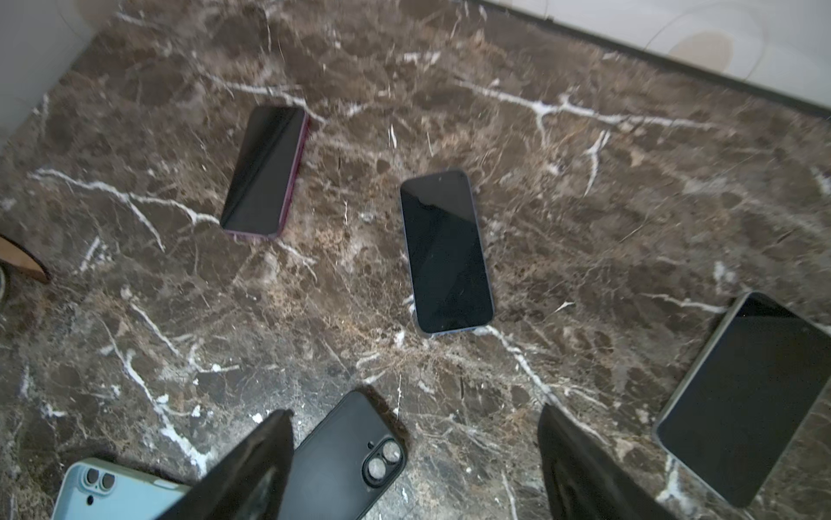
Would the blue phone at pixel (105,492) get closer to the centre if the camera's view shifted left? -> Yes
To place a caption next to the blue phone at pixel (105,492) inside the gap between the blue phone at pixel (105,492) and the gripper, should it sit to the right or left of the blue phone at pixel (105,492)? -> Right
